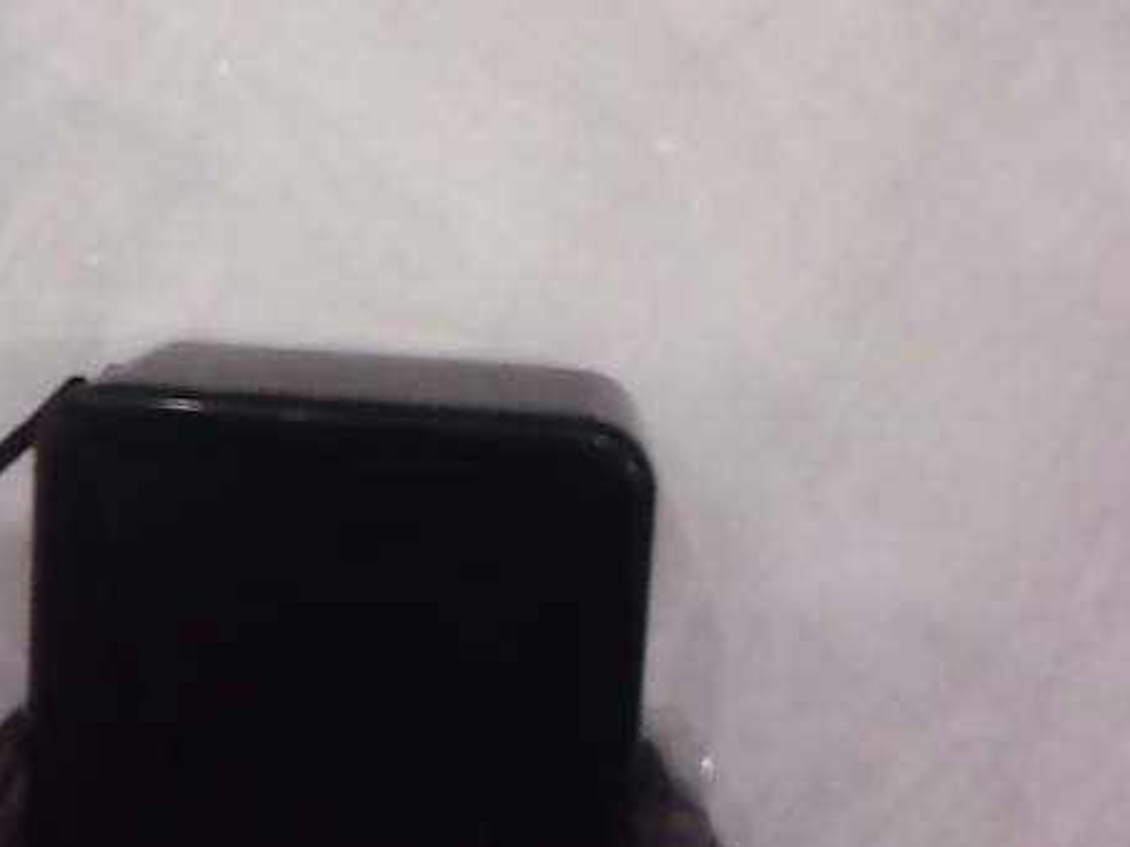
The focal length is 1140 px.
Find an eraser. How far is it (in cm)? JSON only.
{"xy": [344, 647], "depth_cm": 9.5}
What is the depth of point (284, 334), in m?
0.12
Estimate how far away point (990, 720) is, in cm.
11.8
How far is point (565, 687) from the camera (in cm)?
9.6
